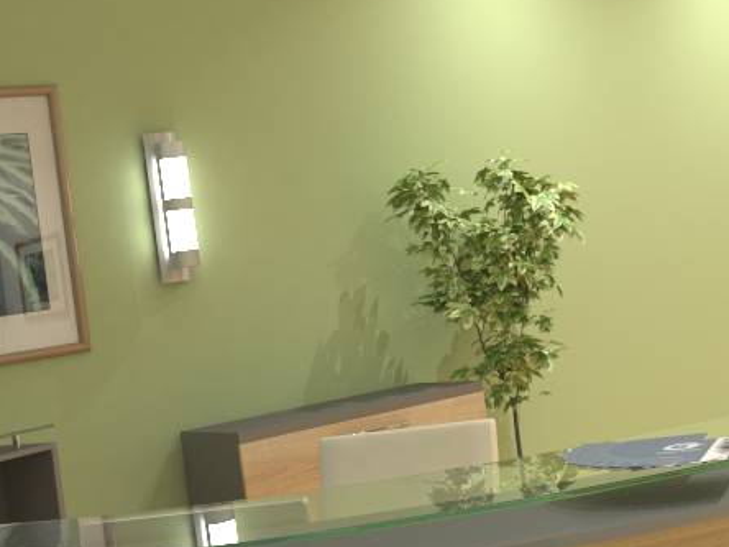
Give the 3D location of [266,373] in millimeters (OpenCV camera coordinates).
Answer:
(-386, 397, 5896)

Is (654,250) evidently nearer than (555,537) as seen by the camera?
No

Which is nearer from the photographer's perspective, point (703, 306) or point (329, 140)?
point (329, 140)

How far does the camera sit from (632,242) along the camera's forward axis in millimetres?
7061

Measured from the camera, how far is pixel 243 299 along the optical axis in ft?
19.2

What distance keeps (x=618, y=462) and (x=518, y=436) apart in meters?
3.96

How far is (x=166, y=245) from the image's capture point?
566 centimetres

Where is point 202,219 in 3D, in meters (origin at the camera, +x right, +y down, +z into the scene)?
(-0.63, -0.22, 5.79)

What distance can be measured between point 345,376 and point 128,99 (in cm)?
145

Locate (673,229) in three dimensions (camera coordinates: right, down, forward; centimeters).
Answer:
(155, -22, 723)

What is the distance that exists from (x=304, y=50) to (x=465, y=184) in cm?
98

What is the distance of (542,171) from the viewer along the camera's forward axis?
22.2 feet

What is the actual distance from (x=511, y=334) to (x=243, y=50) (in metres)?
1.61

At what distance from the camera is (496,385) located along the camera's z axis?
6094 millimetres

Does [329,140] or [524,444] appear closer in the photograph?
[329,140]

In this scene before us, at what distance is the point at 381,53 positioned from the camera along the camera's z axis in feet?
20.8

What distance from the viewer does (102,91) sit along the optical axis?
18.4ft

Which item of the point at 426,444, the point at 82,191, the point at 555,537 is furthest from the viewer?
the point at 82,191

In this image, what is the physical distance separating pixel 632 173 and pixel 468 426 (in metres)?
3.55

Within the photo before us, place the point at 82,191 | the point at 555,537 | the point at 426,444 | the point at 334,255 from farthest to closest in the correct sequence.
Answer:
1. the point at 334,255
2. the point at 82,191
3. the point at 426,444
4. the point at 555,537

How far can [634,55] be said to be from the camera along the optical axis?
7172 mm

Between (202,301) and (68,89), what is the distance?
3.16 feet

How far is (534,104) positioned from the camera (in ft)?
22.3
